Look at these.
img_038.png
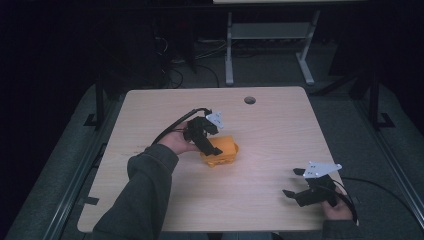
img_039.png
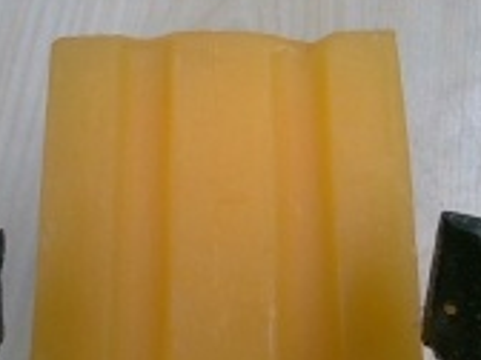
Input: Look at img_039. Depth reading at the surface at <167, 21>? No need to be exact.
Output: Somewhere near 225 millimeters.
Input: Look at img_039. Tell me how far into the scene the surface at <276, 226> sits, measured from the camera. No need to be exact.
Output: Approximately 115 millimeters.
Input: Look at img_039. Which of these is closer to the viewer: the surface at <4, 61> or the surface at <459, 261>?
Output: The surface at <459, 261> sits closer.
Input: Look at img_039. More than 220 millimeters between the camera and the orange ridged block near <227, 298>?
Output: No
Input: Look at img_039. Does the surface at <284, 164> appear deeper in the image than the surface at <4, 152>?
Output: No
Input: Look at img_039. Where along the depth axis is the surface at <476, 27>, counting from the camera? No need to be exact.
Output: Close to 230 millimeters.
